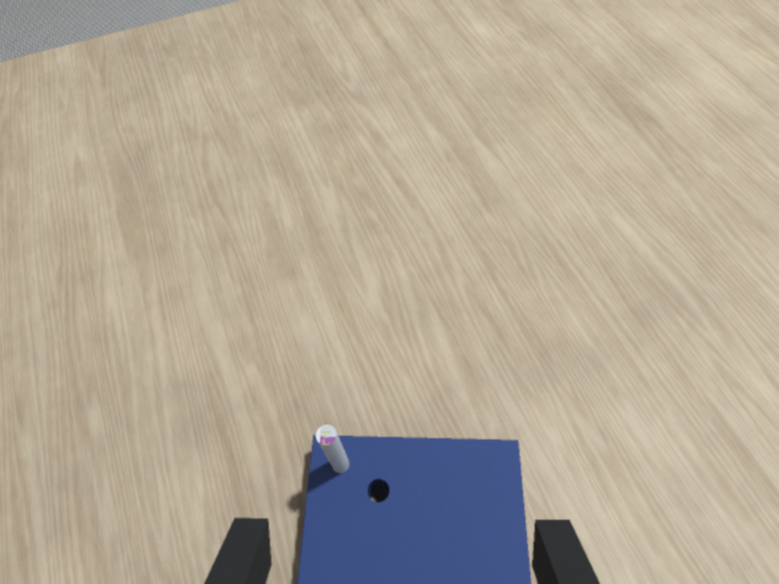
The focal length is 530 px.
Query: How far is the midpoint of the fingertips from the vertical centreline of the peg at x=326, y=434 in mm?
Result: 65 millimetres
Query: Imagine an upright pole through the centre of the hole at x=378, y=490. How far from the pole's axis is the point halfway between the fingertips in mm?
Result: 43 millimetres
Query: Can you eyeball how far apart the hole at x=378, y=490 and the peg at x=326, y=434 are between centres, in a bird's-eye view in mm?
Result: 26 millimetres
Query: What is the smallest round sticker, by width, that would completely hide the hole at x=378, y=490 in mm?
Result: 12 millimetres
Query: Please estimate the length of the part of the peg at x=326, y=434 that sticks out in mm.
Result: 62 millimetres
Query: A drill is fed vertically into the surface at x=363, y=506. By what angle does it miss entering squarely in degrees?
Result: 0 degrees
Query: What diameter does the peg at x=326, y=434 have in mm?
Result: 9 millimetres
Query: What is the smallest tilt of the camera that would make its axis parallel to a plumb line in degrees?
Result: 30 degrees
